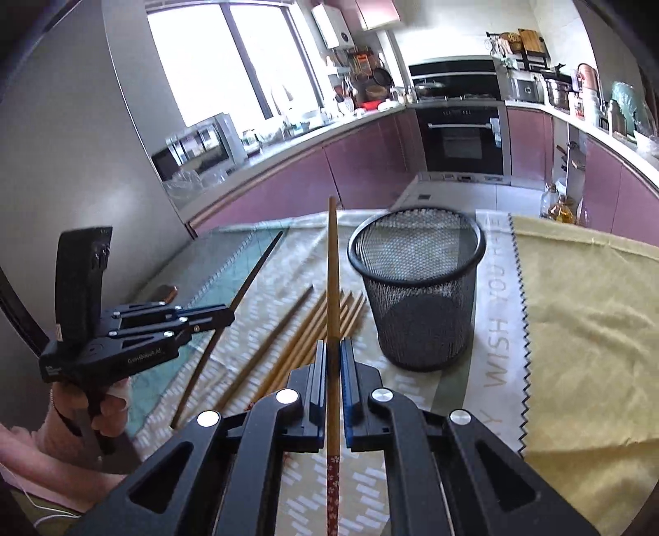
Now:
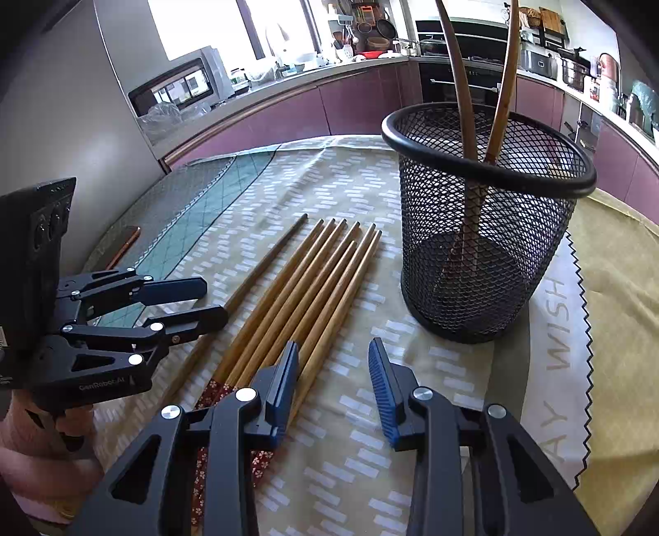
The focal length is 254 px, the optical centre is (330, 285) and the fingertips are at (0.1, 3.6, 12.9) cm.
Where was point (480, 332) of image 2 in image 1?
[428, 363]
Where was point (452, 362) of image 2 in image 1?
[410, 384]
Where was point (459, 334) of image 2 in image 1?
[416, 366]
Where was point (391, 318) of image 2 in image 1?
[370, 359]
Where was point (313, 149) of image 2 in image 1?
[319, 227]
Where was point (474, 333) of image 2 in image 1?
[425, 364]
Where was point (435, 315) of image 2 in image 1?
[398, 353]
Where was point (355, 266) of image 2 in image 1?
[348, 324]
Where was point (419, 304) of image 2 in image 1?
[386, 347]
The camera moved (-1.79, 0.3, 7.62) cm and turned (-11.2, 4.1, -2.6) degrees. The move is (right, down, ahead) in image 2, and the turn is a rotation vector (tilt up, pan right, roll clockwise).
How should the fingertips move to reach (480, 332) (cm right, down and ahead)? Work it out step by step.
Match in image 1: (428, 363)
Lens distortion: too large to triangulate
Estimated depth ≈ 11.2 cm
Right of the camera ≈ 7.6 cm
Down from the camera ≈ 2.4 cm
From the fingertips = (right, down, depth) − fingertips = (7.6, 2.4, 11.2) − (0.1, 3.6, 12.9) = (7.5, -1.2, -1.7) cm
If I closed now, would that point be between the fingertips? no
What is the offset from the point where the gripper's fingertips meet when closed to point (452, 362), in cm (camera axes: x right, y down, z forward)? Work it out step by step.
Match in image 1: (410, 384)
Lens distortion: too large to triangulate
Estimated depth ≈ 11.3 cm
Right of the camera ≈ 6.1 cm
Down from the camera ≈ 3.9 cm
From the fingertips = (right, down, depth) − fingertips = (6.1, 3.9, 11.3) − (0.1, 3.6, 12.9) = (6.0, 0.3, -1.6) cm
If I closed now, would that point be between the fingertips? no
